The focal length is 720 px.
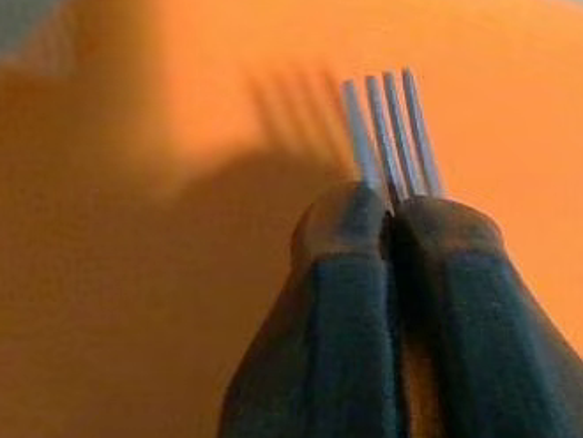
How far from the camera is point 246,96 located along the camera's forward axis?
0.449ft

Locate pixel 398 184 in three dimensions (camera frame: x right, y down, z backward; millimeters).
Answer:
(19, -6, -125)

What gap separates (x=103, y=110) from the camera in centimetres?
13.1

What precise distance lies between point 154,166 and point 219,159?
11 millimetres

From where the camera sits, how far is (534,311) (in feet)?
0.226

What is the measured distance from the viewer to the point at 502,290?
0.069m

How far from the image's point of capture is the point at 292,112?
0.446 ft

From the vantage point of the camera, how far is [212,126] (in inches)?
5.17

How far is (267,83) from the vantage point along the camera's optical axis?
0.458ft

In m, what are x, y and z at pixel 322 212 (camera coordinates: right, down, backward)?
(0.004, -0.001, -0.090)

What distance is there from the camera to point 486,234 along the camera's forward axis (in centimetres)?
8.1

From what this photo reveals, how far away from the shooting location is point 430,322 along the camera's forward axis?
0.069 meters

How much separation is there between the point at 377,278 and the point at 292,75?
8.0 centimetres

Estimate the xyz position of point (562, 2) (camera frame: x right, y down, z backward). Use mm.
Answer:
(74, -59, -187)

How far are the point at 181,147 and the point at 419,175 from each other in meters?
0.043
